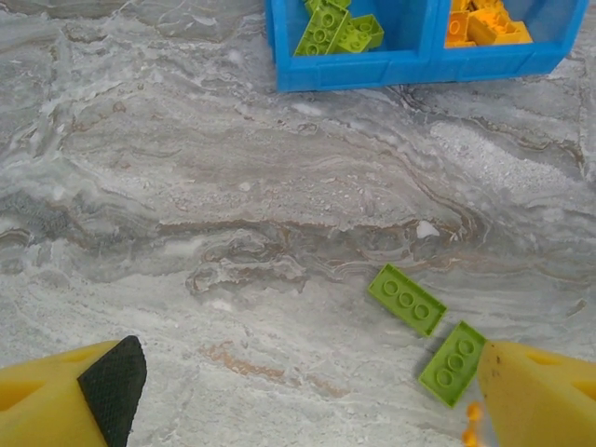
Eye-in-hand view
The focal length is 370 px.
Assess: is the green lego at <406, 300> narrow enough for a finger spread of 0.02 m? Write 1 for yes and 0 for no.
0
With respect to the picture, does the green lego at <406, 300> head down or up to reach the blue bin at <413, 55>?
up
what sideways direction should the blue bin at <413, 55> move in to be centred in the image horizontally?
left
